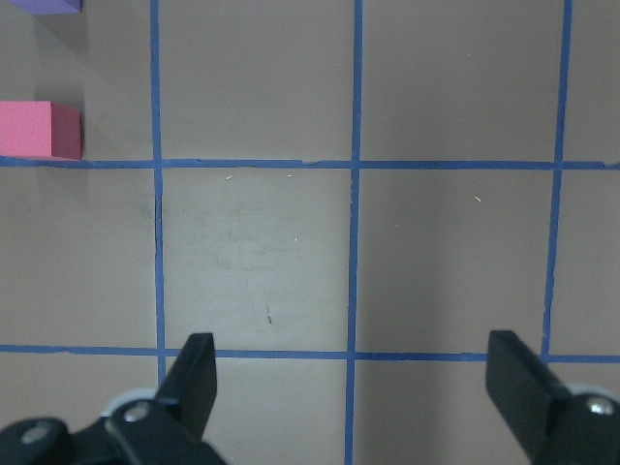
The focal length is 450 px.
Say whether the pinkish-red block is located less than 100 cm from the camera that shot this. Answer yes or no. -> Yes.
